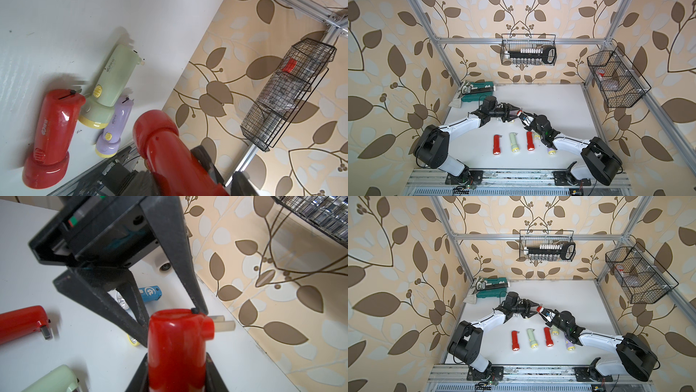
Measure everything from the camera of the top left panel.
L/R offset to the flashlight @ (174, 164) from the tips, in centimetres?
1.3 centimetres left.
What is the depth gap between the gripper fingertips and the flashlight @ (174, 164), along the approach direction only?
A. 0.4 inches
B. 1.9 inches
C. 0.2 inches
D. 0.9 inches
D
